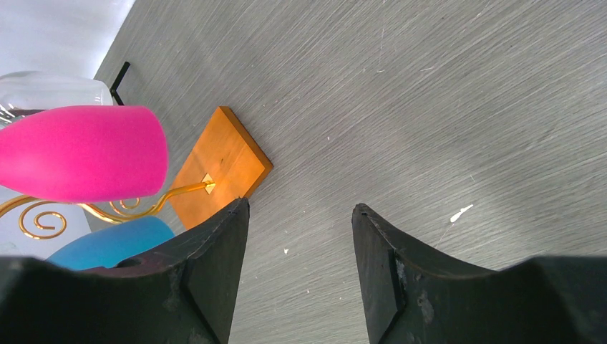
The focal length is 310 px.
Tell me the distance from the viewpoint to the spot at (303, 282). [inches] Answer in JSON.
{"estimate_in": 17}
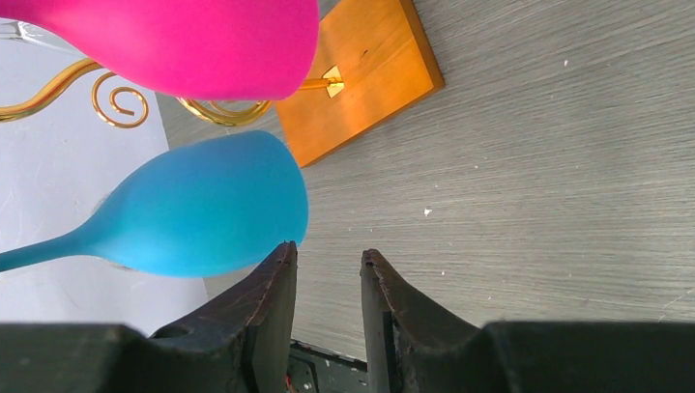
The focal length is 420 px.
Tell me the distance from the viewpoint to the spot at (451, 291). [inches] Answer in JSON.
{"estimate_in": 16}
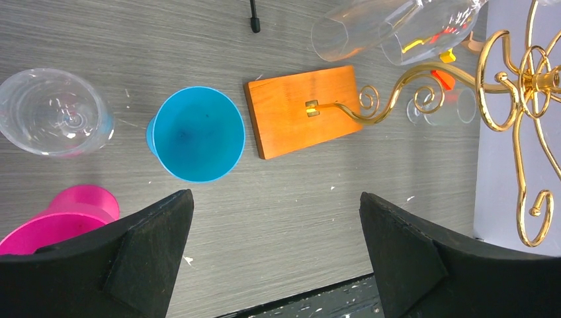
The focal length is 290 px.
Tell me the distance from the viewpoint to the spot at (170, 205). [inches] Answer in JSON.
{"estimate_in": 5}
